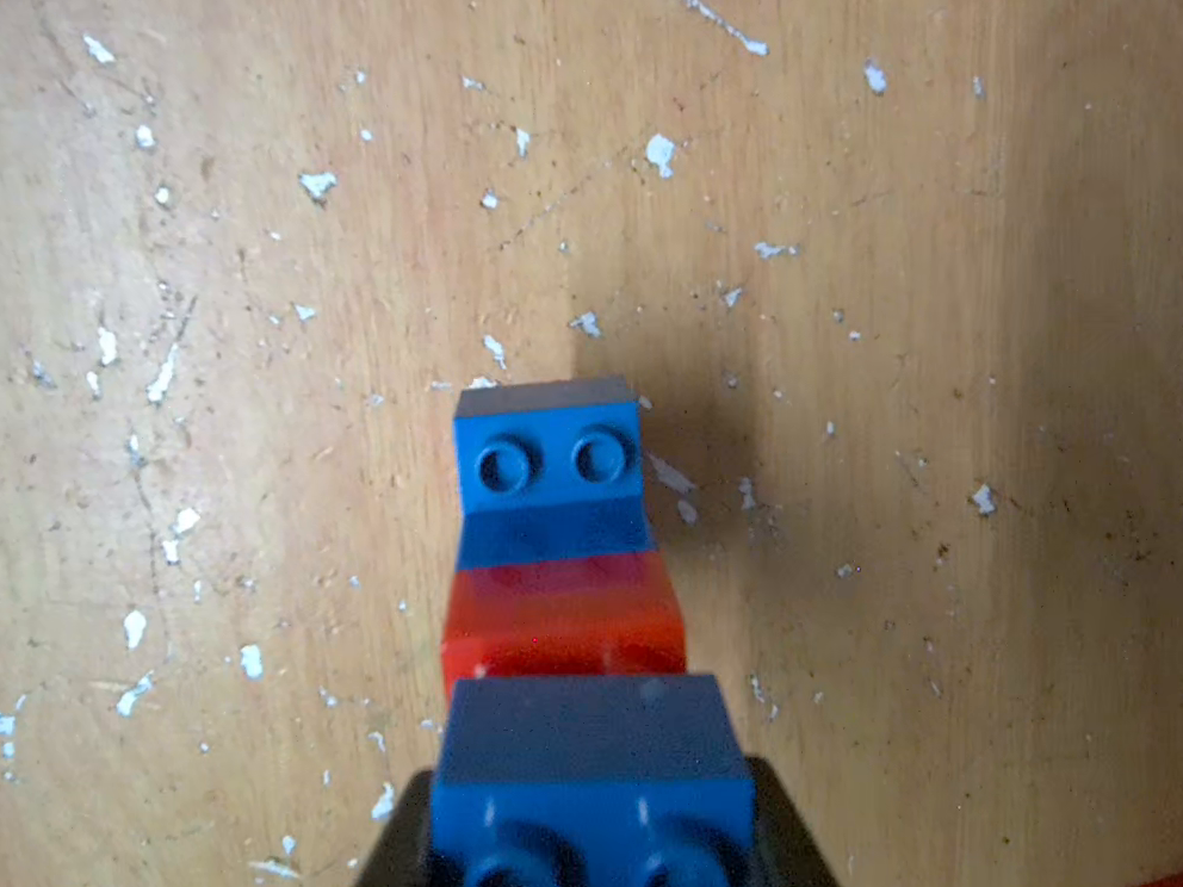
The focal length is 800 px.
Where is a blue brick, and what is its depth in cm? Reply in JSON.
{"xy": [593, 794], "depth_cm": 7.4}
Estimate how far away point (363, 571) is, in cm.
19.9
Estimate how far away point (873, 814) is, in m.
0.219
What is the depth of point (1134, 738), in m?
0.220
